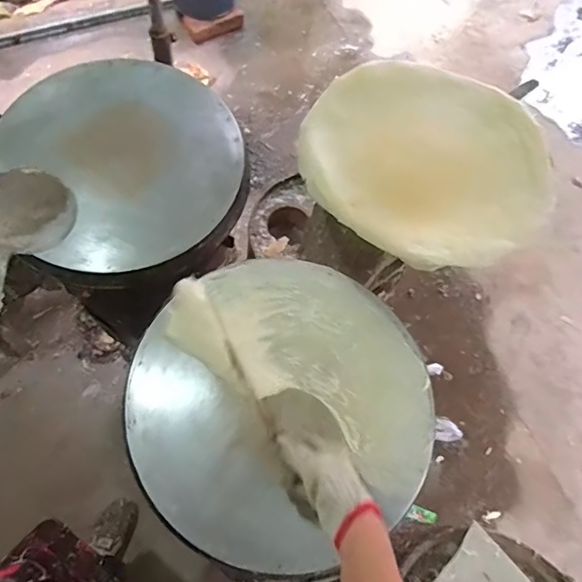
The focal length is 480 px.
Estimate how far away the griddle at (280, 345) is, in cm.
62.1
